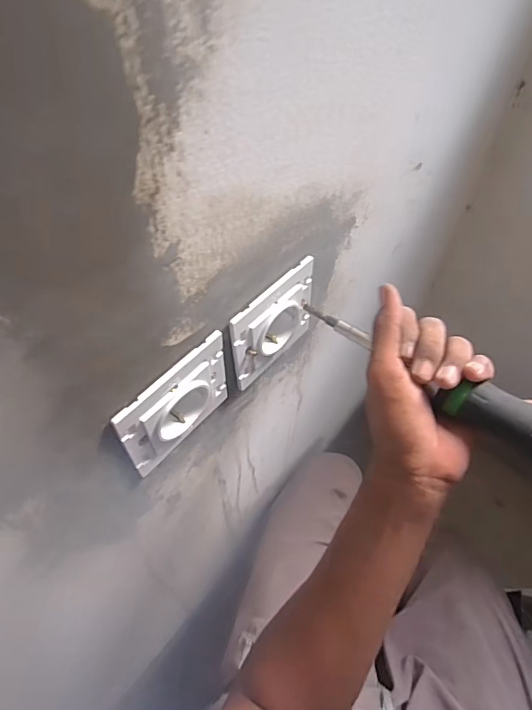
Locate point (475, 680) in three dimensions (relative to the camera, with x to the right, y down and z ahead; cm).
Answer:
(24.3, 37.5, 55.1)

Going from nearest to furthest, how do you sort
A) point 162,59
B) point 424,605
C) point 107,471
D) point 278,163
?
point 162,59 < point 278,163 < point 107,471 < point 424,605

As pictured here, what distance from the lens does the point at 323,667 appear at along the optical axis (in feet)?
1.090

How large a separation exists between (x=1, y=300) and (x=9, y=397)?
0.158 ft

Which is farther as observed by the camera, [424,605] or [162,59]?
[424,605]

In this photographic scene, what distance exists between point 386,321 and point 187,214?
157 millimetres

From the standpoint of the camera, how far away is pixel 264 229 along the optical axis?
26.2cm

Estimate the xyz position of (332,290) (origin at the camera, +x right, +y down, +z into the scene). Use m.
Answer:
(0.061, -0.060, 0.408)

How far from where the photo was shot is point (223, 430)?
39.5cm

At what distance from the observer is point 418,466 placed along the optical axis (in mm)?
289

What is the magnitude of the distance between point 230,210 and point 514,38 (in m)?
0.417

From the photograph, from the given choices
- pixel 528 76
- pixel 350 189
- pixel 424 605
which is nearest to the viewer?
pixel 350 189

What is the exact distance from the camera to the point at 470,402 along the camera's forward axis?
0.286 metres

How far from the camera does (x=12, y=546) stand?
241 millimetres

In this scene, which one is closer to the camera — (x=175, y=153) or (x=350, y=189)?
(x=175, y=153)

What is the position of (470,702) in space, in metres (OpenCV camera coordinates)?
(0.230, 0.386, 0.533)

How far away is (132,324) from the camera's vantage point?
215mm

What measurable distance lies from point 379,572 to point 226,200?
263 millimetres

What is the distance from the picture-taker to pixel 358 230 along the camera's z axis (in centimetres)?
37.7

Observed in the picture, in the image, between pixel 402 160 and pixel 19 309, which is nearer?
pixel 19 309

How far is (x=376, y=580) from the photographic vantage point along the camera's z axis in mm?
322

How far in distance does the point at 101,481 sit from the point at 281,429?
28.6cm

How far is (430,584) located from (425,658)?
10.1 centimetres
